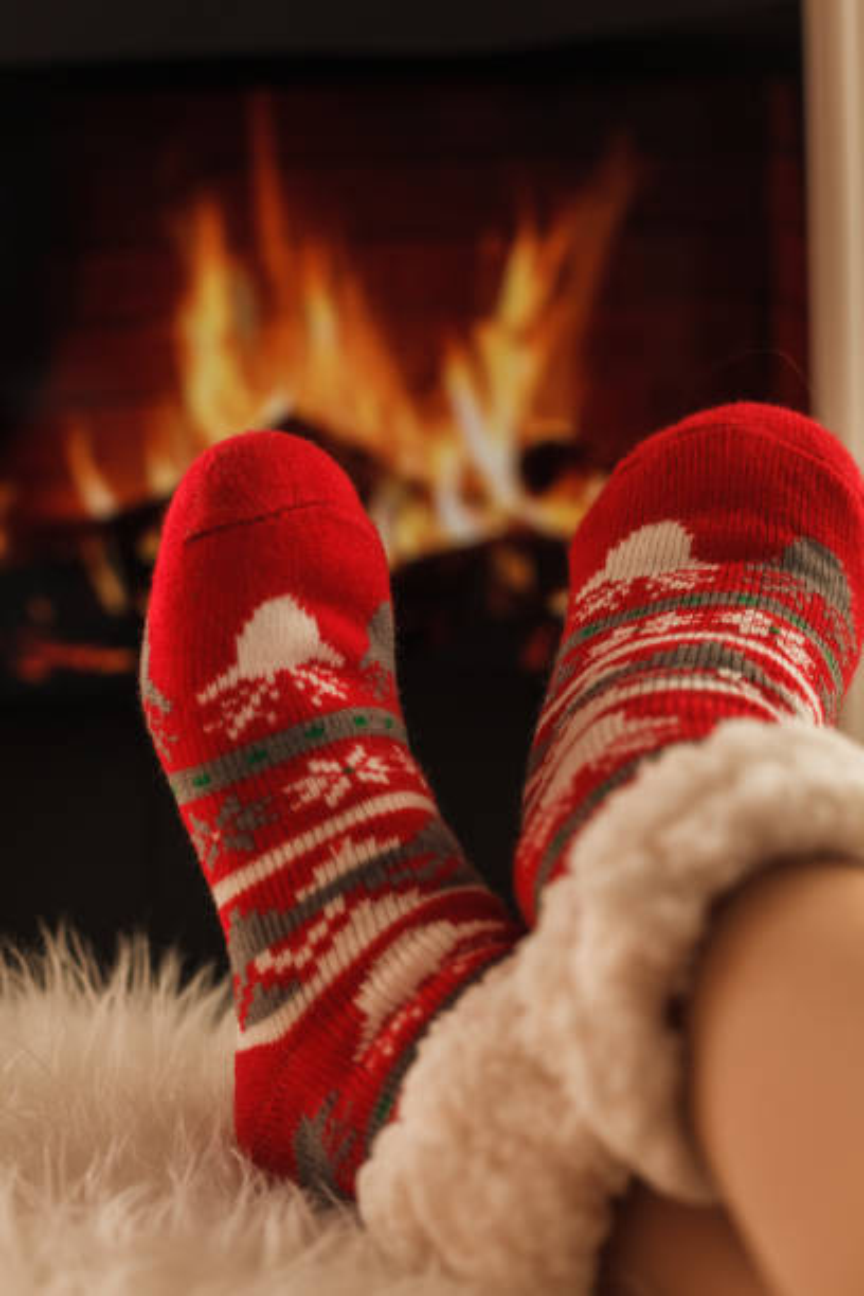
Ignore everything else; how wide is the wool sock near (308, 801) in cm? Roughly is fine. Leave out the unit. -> 7
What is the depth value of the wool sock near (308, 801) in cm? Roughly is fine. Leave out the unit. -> 65
